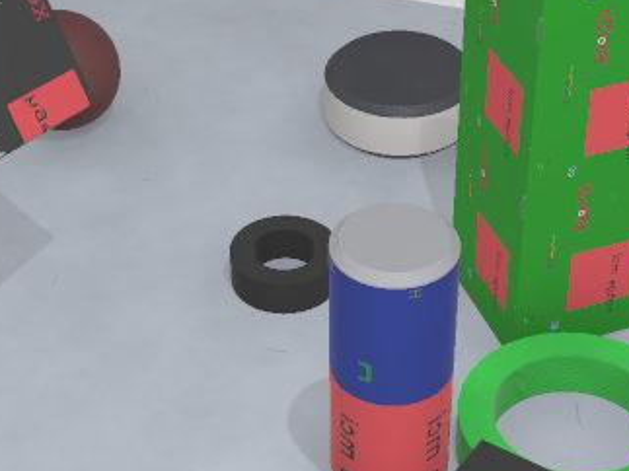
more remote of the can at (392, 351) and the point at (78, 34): The point at (78, 34).
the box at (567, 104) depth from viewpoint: 28.5 inches.
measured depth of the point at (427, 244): 26.4 inches.
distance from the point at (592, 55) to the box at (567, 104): 1.0 inches.
